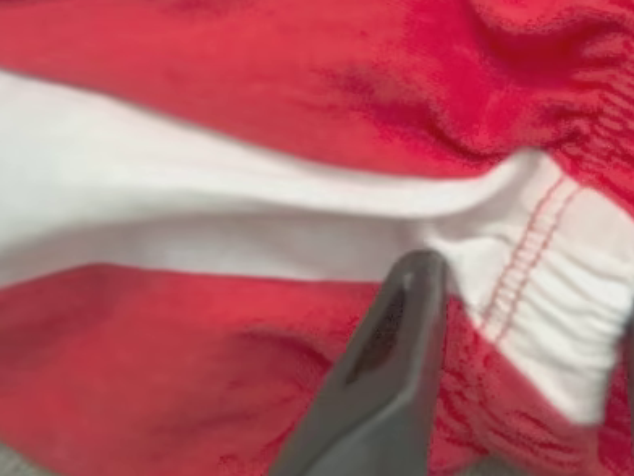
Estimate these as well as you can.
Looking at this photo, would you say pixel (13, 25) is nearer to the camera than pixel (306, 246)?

no

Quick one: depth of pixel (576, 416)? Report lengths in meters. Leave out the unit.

0.100

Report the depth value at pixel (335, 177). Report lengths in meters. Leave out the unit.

0.120

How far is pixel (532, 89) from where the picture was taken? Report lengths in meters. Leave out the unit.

0.106

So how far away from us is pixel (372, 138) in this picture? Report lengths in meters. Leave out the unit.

0.117

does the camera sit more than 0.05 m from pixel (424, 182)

yes

